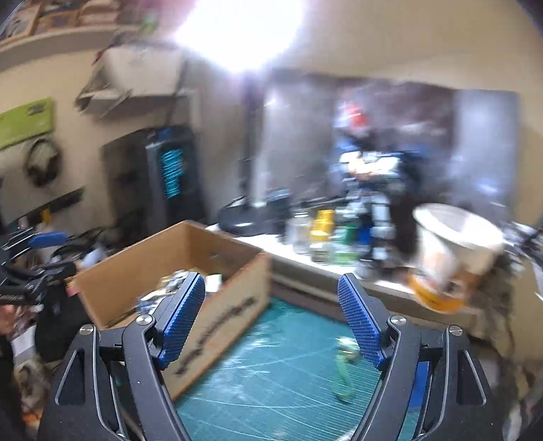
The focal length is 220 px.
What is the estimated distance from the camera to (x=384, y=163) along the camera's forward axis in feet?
1.057

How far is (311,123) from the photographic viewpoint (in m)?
0.447

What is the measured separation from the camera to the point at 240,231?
0.514 metres

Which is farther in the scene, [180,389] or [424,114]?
[424,114]

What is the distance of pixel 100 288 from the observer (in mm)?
354

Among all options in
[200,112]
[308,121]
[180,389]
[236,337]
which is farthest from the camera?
[200,112]

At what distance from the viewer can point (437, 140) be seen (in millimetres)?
337

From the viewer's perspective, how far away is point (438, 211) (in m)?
0.296

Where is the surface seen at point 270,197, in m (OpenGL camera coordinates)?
(-0.002, 0.048, -0.450)

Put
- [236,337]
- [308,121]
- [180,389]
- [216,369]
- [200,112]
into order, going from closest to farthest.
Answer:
[180,389]
[216,369]
[236,337]
[308,121]
[200,112]

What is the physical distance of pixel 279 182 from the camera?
0.478m

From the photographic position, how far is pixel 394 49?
0.314 metres

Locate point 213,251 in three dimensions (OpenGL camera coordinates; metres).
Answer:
(-0.147, -0.078, -0.534)

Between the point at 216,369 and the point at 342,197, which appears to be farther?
the point at 342,197

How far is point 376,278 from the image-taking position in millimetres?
364

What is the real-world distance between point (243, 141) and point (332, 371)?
627 millimetres

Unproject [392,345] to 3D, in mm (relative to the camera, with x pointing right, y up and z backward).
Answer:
(45, -47, -63)

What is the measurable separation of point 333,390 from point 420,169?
16.13 inches

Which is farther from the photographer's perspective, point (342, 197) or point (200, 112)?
point (200, 112)

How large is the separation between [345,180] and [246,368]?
0.439 meters

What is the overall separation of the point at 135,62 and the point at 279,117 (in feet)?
1.491

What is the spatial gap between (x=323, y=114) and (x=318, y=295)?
17.01 inches

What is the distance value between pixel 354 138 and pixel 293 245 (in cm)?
24.2
